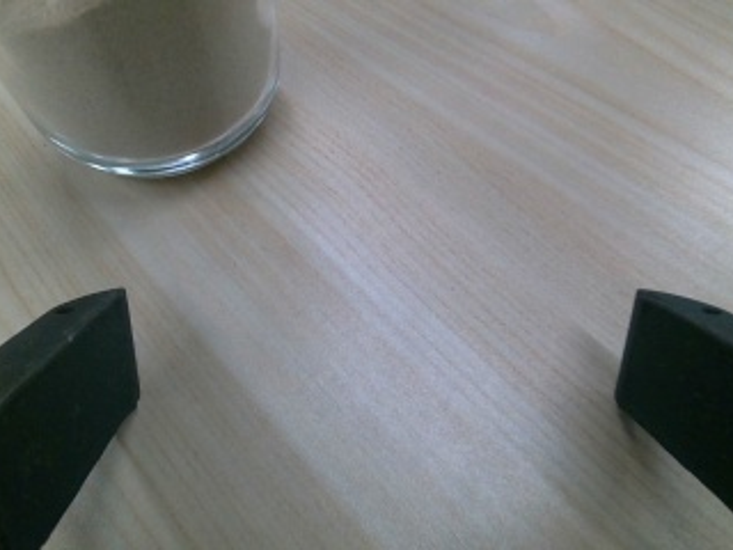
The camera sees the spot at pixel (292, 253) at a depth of 12.0 cm.
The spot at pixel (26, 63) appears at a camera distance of 9.2 cm.
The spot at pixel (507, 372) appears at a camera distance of 11.0 cm.
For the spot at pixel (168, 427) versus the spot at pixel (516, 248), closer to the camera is the spot at pixel (168, 427).
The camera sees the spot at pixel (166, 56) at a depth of 9.6 cm.
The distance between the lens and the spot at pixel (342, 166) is 13.3 cm.
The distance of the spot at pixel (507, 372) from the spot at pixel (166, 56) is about 9.6 cm.
